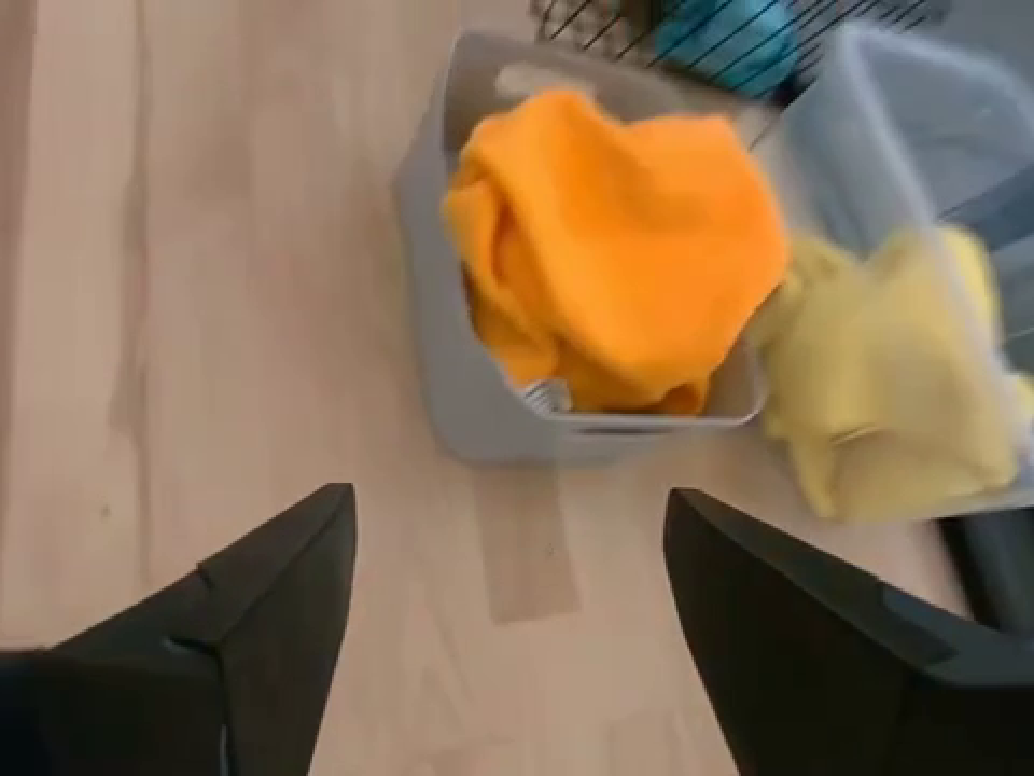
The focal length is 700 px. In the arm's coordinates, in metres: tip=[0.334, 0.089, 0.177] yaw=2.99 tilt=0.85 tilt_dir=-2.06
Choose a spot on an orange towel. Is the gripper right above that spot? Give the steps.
Orange towel: at (612, 216)
Spot straight below the gripper: (310, 625)
Offset right in the image: about 0.093 m
Offset up in the image: about 0.154 m
Image right, in the arm's axes = (cos(yaw), sin(yaw)) = (cos(2.99), sin(2.99)) = (-0.989, 0.151)
Image up, in the arm's axes = (-sin(yaw), cos(yaw)) = (-0.151, -0.989)
Move = offset right * image right + offset up * image up = 0.093 * (-0.989, 0.151) + 0.154 * (-0.151, -0.989) = (-0.115, -0.138) m
Goal = tip + move = (0.334, 0.089) + (-0.115, -0.138) = (0.219, -0.049) m
Distance to move = sqrt((-0.115)^2 + (-0.138)^2) = 0.180 m
Lined up (within 0.02 m)? 0.180 >= 0.02, so no
